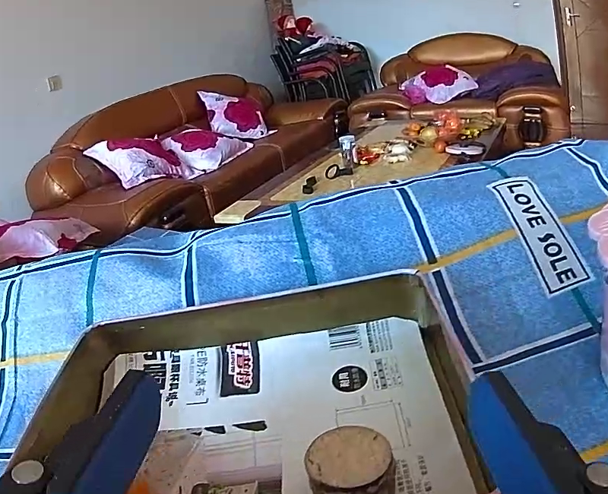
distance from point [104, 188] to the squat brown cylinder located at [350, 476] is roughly 2.32 m
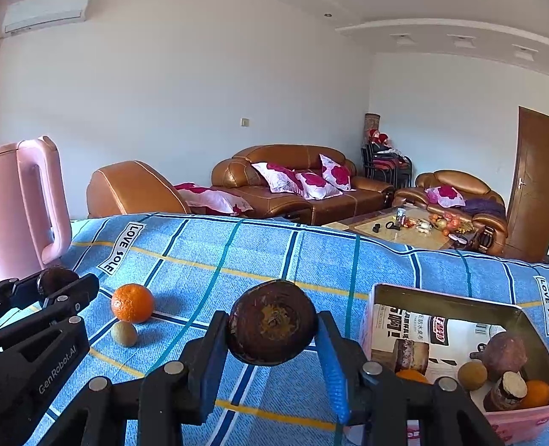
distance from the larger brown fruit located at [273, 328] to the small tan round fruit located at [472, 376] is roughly 0.20 m
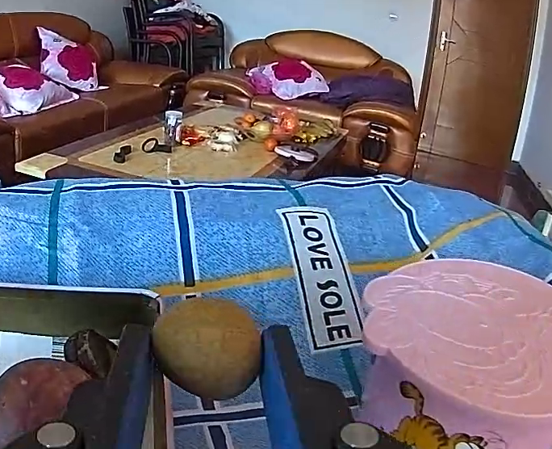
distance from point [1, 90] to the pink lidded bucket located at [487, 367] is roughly 2.48 m
